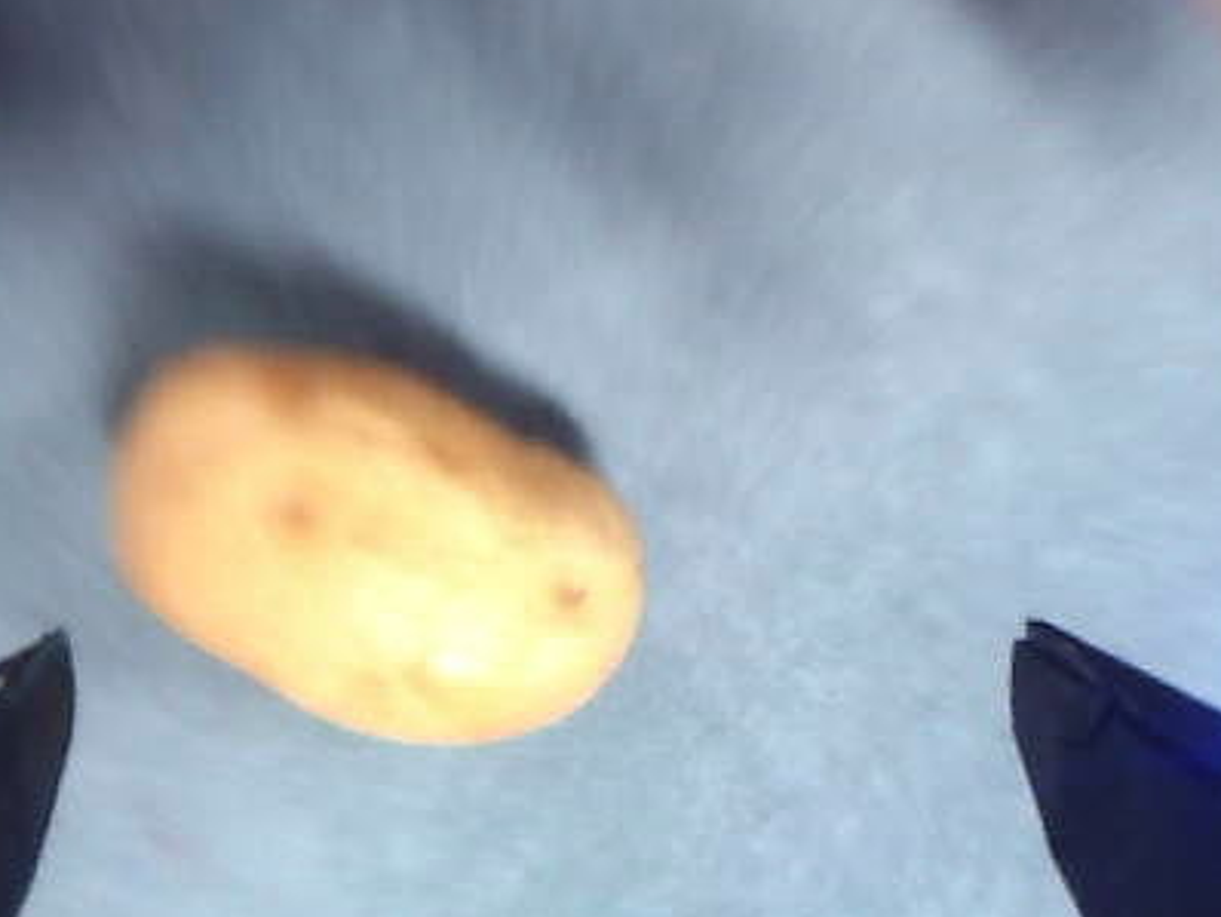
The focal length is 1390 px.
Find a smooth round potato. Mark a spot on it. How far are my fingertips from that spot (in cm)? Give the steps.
Where the fingertips would meet: at (546, 675), depth ≈ 13.3 cm
Smooth round potato: at (375, 547), depth ≈ 22.0 cm
Ahead = object depth - fingertip depth = 22.0 - 13.3 = 8.7 cm
Right of the fingertips ≈ -2.7 cm
Down from the fingertips ≈ -0.3 cm
Distance = √(ahead² + right² + down²) = √(8.7² + (-2.7)² + (-0.3)²) = 9.1 cm
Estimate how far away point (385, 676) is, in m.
0.225
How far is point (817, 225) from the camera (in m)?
0.274
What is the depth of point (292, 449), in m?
0.224
